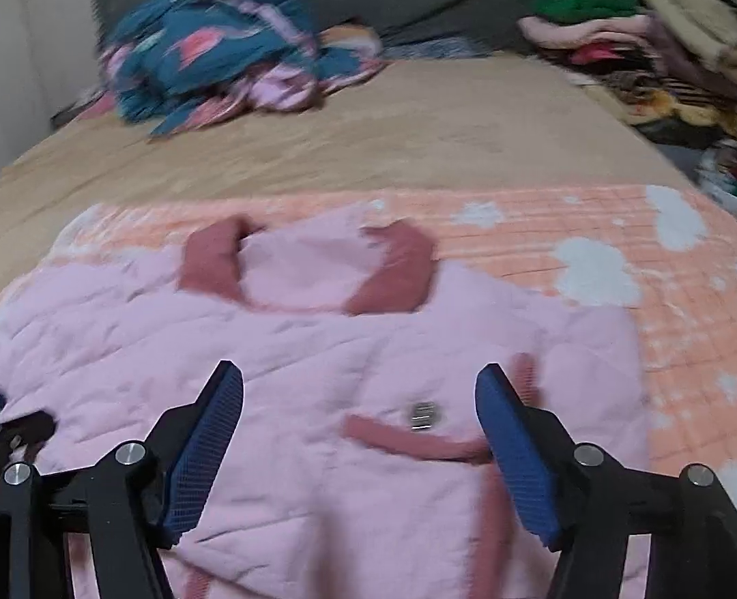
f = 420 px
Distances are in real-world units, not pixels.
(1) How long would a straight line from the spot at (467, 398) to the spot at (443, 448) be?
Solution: 2.9 cm
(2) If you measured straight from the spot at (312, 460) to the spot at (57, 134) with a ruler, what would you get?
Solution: 175.1 cm
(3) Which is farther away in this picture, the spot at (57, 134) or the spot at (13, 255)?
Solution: the spot at (57, 134)
